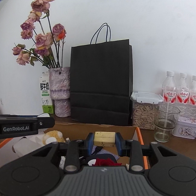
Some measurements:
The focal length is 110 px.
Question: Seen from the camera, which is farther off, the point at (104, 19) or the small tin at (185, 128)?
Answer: The point at (104, 19) is farther.

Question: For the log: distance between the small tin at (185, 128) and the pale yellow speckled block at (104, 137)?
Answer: Close to 35.1cm.

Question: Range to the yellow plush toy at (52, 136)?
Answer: I'd say 26.6cm.

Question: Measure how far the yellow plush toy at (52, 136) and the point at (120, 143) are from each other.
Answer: Best guess: 22.9cm.

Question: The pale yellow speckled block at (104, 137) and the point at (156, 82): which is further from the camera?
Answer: the point at (156, 82)

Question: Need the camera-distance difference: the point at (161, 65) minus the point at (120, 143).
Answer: 31.5cm farther.

